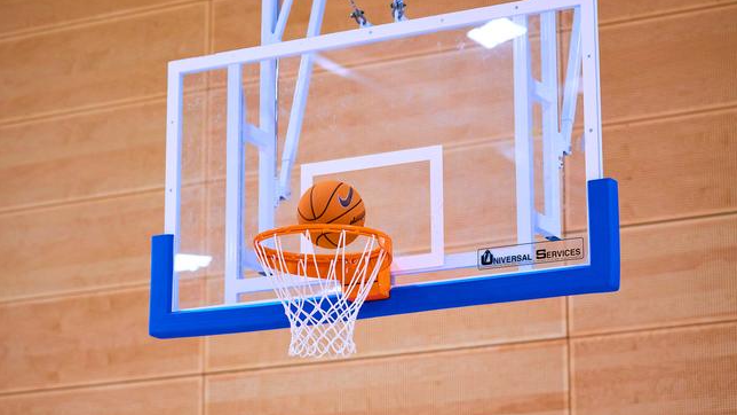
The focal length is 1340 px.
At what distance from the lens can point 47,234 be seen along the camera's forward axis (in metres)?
7.65

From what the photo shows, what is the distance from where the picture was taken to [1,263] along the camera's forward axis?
7.72m

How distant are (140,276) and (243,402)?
3.17 ft

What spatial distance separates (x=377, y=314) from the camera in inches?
188

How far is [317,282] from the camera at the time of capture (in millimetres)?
4820

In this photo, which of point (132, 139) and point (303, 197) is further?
point (132, 139)

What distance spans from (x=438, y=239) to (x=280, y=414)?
2.42m

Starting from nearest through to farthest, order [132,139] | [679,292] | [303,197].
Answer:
[303,197], [679,292], [132,139]

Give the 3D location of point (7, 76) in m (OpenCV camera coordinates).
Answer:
(-2.17, -0.79, 8.04)

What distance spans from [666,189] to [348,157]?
2.18 meters

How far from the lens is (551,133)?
15.6 feet

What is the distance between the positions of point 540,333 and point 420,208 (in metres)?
1.89

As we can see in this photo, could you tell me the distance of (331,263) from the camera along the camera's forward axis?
4.74 m

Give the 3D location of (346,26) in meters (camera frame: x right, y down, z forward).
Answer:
(-0.12, -0.96, 7.16)

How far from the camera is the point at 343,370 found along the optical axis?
686cm

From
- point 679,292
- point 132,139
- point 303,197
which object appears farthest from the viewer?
point 132,139

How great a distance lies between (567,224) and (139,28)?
395cm

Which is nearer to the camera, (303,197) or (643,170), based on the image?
(303,197)

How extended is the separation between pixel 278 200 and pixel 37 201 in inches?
123

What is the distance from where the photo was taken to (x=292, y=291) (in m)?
4.85

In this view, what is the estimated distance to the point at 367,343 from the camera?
6.84 m

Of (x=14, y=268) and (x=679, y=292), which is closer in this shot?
(x=679, y=292)

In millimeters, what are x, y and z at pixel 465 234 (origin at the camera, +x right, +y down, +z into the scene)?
(339, 94, 4711)
